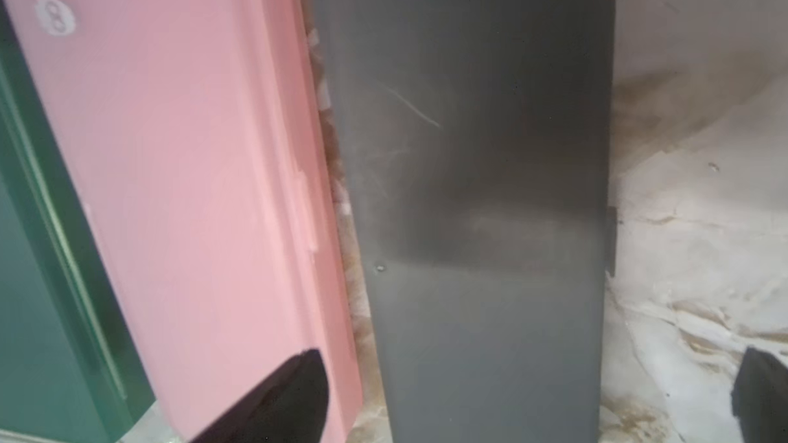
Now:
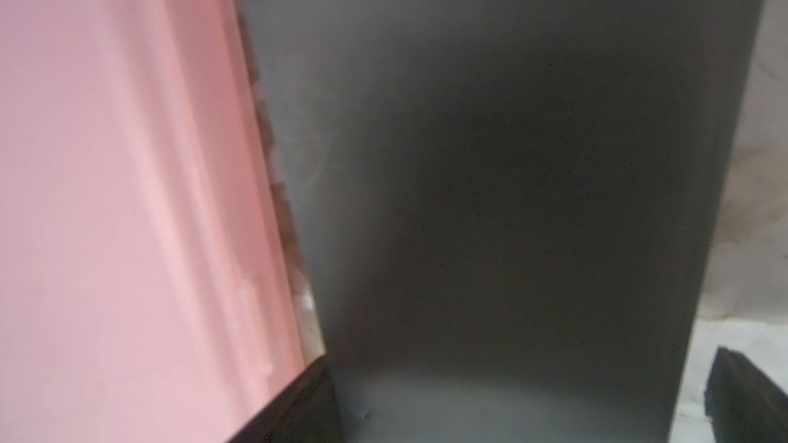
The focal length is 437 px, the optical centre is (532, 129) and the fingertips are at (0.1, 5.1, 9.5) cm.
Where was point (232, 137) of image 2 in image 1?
[295, 78]
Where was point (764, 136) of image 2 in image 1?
[676, 61]
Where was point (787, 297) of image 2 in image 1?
[716, 201]
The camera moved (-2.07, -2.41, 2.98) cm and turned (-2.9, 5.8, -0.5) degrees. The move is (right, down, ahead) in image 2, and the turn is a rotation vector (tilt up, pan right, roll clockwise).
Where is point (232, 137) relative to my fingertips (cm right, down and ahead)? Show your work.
Match in image 1: (295, 78)
Lens distortion: small
Without the rotation = (295, 78) rotated by (2.9, -5.8, 0.5) degrees = (233, 49)
Disparity in y = 49 − 137 = -88 px
Pixels from centre = 49 − 129 = -80 px
Depth = (focal length × move down − pixels from centre × move ahead) ÷ disparity = (437 × (-2.41) − (-80) × 2.98) ÷ (-88) = (-1053.17 − (-238.4)) ÷ (-88) = -814.77 ÷ (-88) = 9.3 cm
Right of the camera = (x − centre x) × depth ÷ focal length = (232 − 532) × 9.3 ÷ 437 = -6.4 cm
Down from the camera = (y − centre y) × depth ÷ focal length = (137 − 129) × 9.3 ÷ 437 = 0.2 cm
From the fingertips = (right, down, depth) − fingertips = (-6.4, 0.2, 9.3) − (0.1, 5.1, 9.5) = (-6.5, -4.9, -0.2) cm
Would closing now pinch that exact spot? no
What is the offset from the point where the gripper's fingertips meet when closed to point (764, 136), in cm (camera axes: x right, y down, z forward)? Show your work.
Match in image 1: (676, 61)
Lens distortion: small
Without the rotation = (676, 61) rotated by (2.9, -5.8, 0.5) degrees = (630, 41)
Disparity in x = 630 − 764 = -134 px
Pixels from centre = 630 − 532 = 98 px
Depth = (focal length × move right − pixels from centre × move ahead) ÷ disparity = (437 × (-2.07) − 98 × 2.98) ÷ (-134) = (-904.59 − 292.04) ÷ (-134) = -1196.63 ÷ (-134) = 8.9 cm
Right of the camera = (x − centre x) × depth ÷ focal length = (764 − 532) × 8.9 ÷ 437 = 4.7 cm
Down from the camera = (y − centre y) × depth ÷ focal length = (136 − 129) × 8.9 ÷ 437 = 0.1 cm
From the fingertips = (right, down, depth) − fingertips = (4.7, 0.1, 8.9) − (0.1, 5.1, 9.5) = (4.6, -5.0, -0.6) cm
Would closing now pinch that exact spot? no
